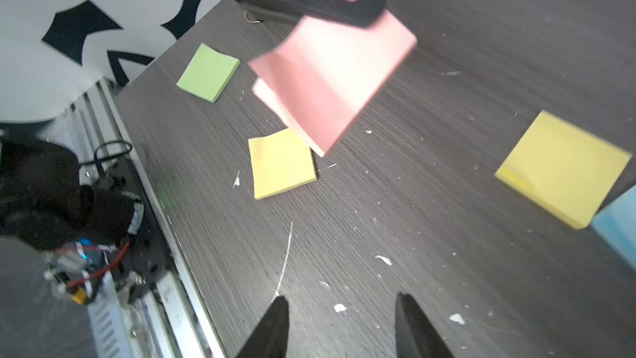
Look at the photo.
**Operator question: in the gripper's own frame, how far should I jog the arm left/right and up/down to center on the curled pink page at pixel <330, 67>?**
Left by 1.0 centimeters / up by 6.4 centimeters.

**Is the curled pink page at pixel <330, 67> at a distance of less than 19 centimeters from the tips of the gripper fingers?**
Yes.

